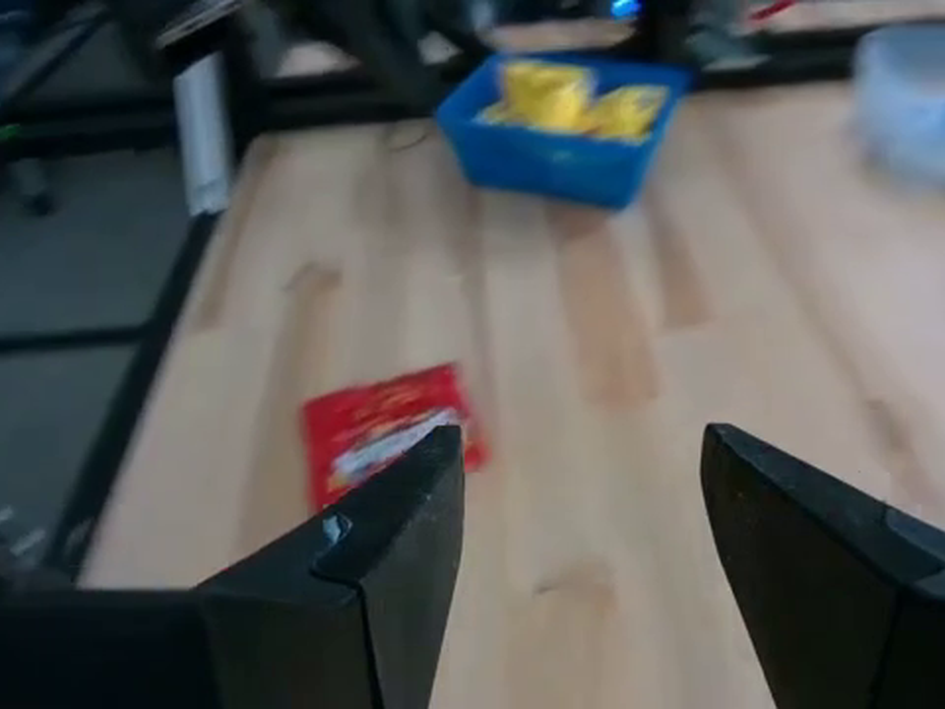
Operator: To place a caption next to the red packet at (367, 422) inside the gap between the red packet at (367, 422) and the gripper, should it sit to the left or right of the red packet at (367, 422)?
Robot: Right.
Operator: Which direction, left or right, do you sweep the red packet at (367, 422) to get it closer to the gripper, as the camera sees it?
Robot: Right.
